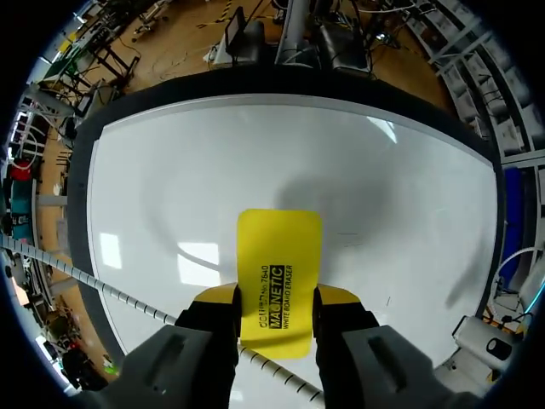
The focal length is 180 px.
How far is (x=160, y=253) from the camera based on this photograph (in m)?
0.17

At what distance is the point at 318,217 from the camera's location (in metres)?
0.10

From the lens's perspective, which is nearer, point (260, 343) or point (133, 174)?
point (260, 343)

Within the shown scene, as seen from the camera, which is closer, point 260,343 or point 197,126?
point 260,343

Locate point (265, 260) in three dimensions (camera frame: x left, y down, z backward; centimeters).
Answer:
(0.6, 2.8, -9.3)

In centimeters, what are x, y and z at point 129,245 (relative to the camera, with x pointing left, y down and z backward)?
(18.8, 4.8, -16.9)

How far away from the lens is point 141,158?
169mm

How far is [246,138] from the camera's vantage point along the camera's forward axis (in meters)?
0.17

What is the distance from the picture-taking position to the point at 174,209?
171 mm

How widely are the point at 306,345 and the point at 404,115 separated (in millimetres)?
279

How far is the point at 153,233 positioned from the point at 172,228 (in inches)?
1.14

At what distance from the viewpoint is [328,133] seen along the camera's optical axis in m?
0.17

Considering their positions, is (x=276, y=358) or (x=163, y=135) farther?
(x=163, y=135)

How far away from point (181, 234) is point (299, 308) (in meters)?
0.14

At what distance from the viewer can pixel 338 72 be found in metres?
0.18

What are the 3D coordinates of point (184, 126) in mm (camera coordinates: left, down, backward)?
(106, -94, -170)

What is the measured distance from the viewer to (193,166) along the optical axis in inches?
6.74

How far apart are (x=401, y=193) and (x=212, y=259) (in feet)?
0.74

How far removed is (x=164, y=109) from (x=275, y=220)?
0.680 ft

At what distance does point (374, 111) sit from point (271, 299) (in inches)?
8.90

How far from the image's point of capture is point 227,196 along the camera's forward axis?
0.17 meters
